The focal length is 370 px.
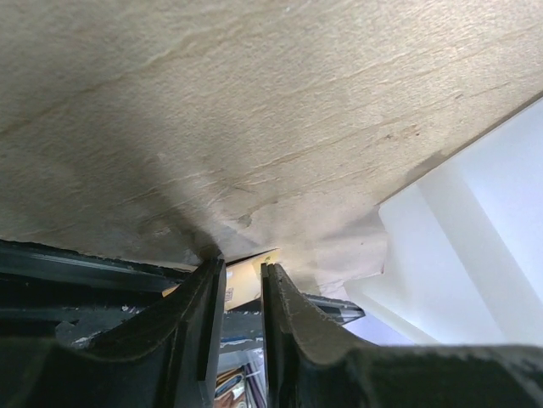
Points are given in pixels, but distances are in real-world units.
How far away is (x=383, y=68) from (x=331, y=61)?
0.014m

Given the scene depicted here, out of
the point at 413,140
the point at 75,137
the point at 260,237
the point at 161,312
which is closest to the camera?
the point at 75,137

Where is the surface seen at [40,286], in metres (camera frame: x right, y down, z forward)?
(-0.078, 0.028, 0.121)

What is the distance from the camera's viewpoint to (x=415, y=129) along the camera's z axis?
0.350ft

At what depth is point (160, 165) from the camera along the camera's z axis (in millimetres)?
79

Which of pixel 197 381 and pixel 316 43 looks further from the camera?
pixel 197 381

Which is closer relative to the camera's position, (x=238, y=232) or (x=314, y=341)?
(x=314, y=341)

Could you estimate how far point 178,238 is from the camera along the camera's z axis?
0.117 metres

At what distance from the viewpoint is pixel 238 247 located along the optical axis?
0.144m

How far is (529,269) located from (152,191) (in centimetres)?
11.0

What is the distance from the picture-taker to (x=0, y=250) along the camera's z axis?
10.8 cm

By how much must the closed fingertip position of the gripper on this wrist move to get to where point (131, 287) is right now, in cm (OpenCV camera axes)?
(-5.1, 1.2, 1.3)

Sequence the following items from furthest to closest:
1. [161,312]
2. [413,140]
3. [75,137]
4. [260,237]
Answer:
[260,237], [413,140], [161,312], [75,137]

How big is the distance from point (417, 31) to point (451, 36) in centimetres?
1.0

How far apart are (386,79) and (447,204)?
0.211ft

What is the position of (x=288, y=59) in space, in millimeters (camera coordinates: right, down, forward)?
(3, -25, 65)

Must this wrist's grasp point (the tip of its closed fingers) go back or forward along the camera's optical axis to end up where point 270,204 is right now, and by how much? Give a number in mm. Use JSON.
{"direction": "back", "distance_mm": 30}

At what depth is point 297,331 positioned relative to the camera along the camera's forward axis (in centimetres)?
7.7

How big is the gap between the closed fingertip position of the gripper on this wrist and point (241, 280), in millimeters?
30

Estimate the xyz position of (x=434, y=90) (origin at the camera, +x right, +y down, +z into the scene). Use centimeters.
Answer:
(4.0, -2.8, 9.1)

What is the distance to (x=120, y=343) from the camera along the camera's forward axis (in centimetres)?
6.6

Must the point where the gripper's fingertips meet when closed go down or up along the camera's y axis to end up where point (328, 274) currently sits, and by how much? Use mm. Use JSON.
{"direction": "down", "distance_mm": 25}

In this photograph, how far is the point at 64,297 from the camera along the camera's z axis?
0.128 meters

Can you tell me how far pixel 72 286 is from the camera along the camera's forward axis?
132 millimetres

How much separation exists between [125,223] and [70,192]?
22mm

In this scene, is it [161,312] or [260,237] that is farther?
[260,237]
